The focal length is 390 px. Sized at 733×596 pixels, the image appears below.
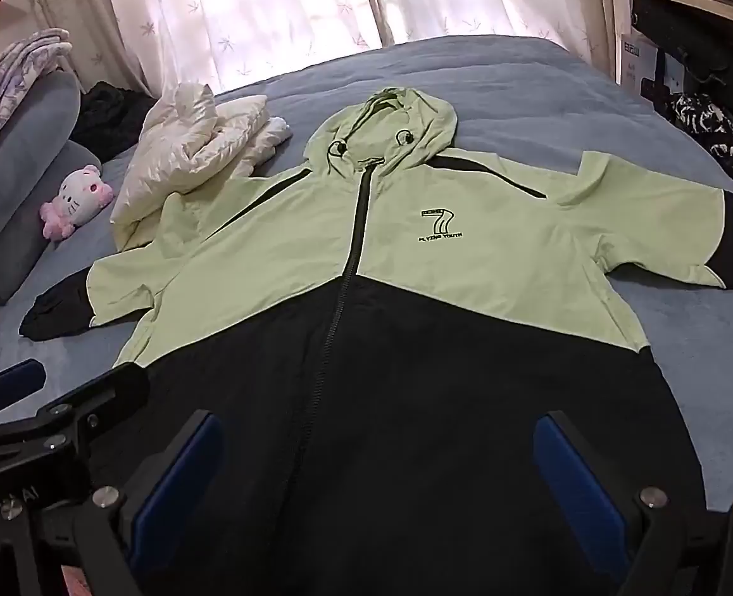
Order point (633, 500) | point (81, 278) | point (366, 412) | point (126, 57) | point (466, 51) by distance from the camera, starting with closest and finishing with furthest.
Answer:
point (633, 500) → point (366, 412) → point (81, 278) → point (466, 51) → point (126, 57)

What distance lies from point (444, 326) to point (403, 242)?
13.8cm

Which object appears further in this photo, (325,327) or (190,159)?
(190,159)

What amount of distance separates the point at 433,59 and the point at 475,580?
1.112m

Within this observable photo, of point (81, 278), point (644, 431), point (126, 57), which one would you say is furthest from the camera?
point (126, 57)

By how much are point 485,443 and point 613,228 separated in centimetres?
26.8

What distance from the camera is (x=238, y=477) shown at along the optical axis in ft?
0.863

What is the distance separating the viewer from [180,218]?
0.533 meters

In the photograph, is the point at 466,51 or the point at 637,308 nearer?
the point at 637,308

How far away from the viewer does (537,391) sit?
258 millimetres

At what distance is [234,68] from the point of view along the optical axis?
1265mm

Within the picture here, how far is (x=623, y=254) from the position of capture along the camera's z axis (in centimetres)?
30.7

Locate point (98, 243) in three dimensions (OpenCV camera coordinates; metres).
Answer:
(-0.573, -0.117, 0.678)

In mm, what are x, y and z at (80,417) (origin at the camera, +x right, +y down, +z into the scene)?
(-90, 37, 93)

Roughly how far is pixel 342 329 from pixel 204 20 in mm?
1450

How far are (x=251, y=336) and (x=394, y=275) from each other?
0.156 metres

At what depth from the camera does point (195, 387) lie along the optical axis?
1.107 feet

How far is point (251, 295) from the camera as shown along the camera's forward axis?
1.373 ft

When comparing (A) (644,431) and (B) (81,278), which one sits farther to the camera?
(B) (81,278)

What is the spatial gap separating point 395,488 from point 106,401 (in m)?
0.187

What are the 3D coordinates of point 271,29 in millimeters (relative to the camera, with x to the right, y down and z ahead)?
(-358, -993, 1154)

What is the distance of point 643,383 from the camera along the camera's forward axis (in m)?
0.226

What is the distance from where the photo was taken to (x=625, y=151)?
0.459m
